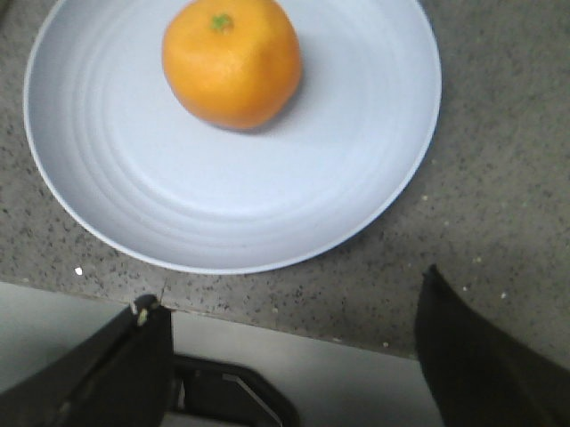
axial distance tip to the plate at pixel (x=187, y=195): 138mm.
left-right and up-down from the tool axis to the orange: 27mm to the left, 58mm up.
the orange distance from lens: 207mm.
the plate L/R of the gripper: Left.
